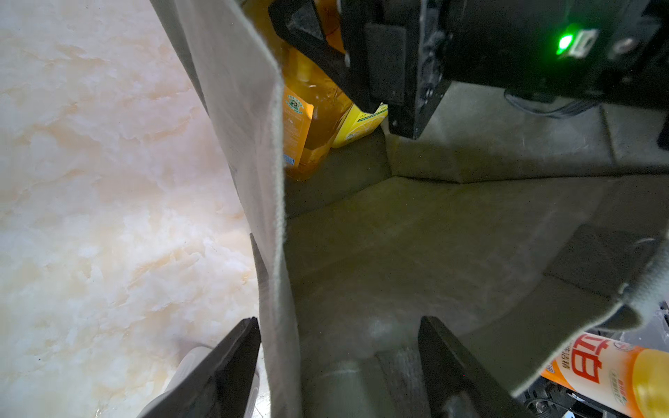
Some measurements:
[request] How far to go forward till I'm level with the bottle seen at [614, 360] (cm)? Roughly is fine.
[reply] around 6 centimeters
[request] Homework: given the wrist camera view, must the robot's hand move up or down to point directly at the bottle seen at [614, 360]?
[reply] down
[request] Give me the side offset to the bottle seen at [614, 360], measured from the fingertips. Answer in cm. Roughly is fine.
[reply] right 24 centimeters
